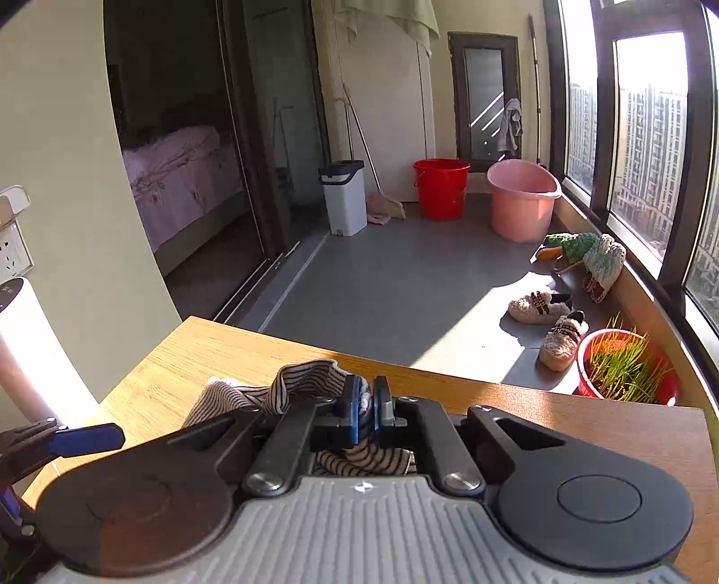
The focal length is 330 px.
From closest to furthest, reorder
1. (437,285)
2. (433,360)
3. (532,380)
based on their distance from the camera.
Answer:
1. (532,380)
2. (433,360)
3. (437,285)

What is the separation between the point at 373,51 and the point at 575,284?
1.717m

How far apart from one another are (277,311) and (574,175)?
187.6cm

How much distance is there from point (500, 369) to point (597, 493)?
98.7 cm

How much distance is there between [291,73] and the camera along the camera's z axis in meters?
1.677

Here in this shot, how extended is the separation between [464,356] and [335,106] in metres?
1.698

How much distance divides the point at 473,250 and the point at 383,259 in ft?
1.495

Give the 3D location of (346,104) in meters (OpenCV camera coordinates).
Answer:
(-0.106, -1.192, 1.756)

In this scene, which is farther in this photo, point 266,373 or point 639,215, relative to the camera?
point 639,215

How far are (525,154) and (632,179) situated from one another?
0.951 metres

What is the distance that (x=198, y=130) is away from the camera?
154.8cm

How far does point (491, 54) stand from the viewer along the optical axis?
154.6cm

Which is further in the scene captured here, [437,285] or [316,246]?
[316,246]

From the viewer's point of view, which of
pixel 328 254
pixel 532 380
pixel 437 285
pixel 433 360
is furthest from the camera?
pixel 328 254

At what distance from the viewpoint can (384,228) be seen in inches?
75.15

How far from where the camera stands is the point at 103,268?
589 mm

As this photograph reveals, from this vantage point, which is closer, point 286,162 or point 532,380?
point 532,380

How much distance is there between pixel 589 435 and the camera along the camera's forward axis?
0.195 metres

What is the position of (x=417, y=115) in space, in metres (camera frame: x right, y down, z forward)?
(0.334, -1.182, 1.846)

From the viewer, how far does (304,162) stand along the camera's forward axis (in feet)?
6.512

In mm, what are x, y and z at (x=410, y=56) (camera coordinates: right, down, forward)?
(284, -1497, 1610)

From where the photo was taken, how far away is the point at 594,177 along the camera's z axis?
1.258 m

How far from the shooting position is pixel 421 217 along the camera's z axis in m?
1.987
